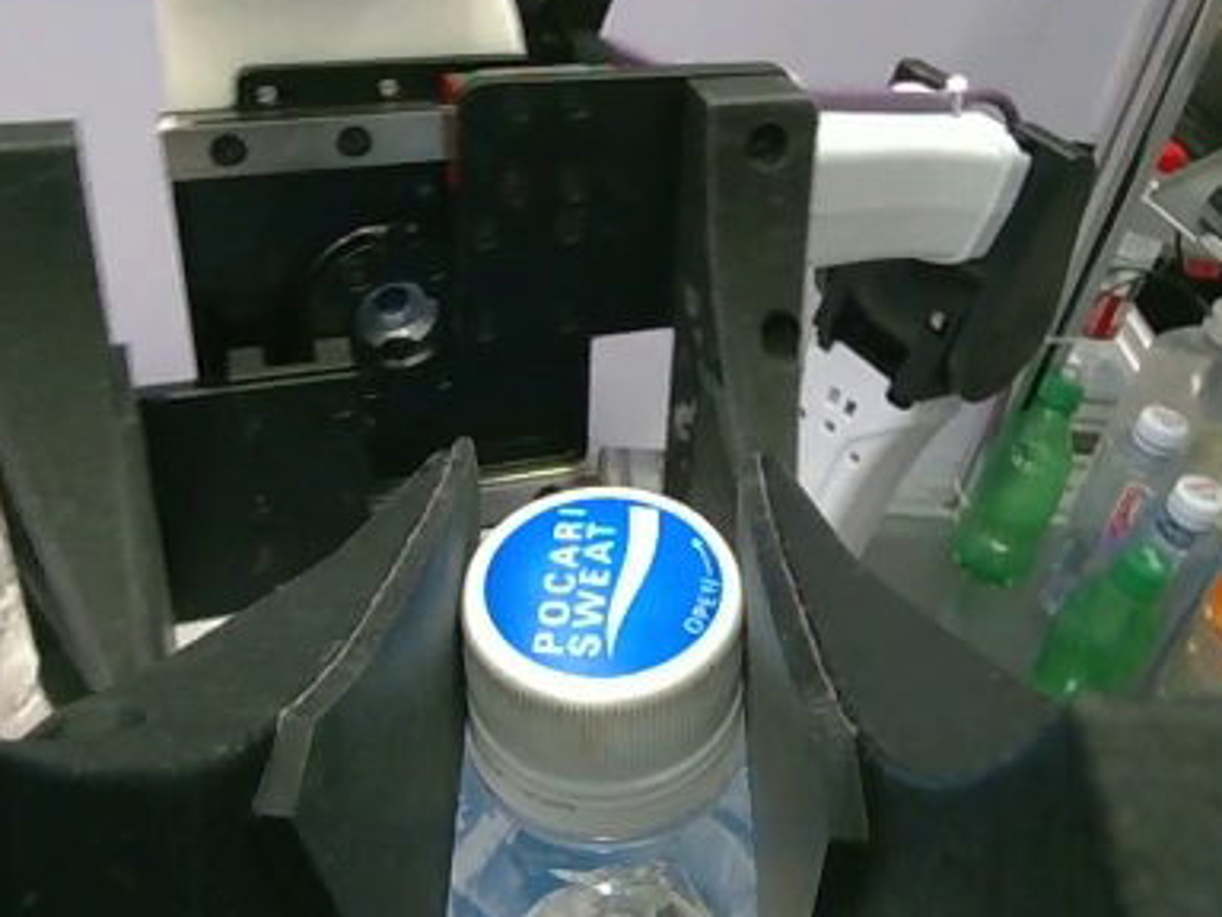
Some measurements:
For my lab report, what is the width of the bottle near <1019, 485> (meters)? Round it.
approx. 0.06 m

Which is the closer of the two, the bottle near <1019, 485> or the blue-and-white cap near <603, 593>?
the blue-and-white cap

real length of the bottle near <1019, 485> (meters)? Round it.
approx. 0.16 m

